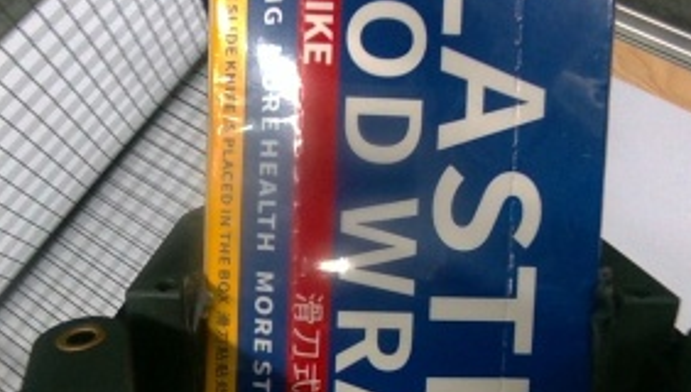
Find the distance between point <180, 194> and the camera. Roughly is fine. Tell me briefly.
It's roughly 35 cm from the lens.
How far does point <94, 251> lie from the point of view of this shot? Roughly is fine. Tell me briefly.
Around 33 cm.
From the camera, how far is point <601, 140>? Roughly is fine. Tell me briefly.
Around 6 cm.
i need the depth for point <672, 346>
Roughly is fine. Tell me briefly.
The depth is 6 cm.
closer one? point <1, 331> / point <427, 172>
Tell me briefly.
Should be point <427, 172>.
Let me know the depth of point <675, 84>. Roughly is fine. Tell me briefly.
38 cm from the camera.
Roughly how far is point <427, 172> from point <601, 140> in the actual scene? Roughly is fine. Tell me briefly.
Roughly 2 cm.
